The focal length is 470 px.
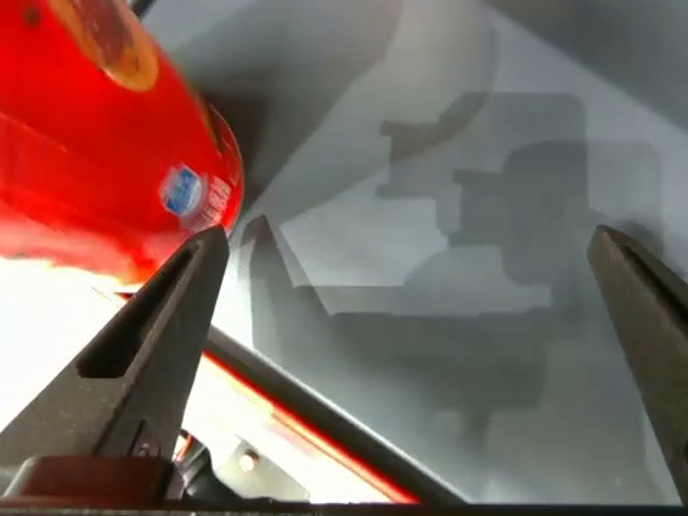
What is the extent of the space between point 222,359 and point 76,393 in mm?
76

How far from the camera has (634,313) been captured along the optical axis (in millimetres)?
99

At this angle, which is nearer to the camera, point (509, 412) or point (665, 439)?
point (665, 439)

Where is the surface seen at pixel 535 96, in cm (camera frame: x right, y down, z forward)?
(6.2, -5.2, 15.0)

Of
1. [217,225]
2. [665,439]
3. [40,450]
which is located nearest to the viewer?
[40,450]

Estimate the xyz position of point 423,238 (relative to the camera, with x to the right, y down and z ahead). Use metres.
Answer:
(0.025, -0.006, 0.146)

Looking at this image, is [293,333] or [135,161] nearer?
[135,161]

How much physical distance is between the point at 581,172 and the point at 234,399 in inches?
5.22

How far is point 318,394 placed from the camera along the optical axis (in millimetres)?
144

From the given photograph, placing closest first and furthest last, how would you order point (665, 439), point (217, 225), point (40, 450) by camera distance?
point (40, 450) → point (665, 439) → point (217, 225)

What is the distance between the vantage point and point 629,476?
0.135 meters

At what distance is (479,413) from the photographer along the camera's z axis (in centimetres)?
14.0

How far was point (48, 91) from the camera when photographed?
0.075 meters

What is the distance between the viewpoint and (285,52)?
155 mm

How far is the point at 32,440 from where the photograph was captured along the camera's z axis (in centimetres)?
6.7

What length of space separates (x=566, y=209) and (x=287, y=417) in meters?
0.109

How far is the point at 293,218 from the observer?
0.487 ft

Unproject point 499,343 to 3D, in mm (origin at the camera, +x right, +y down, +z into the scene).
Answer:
(48, 26, 142)

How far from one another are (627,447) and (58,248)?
0.519 ft

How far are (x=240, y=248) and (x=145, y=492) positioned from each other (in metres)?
0.094

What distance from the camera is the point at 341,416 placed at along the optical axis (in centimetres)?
14.3

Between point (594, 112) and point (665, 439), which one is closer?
point (665, 439)

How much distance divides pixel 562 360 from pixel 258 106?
12.5 cm
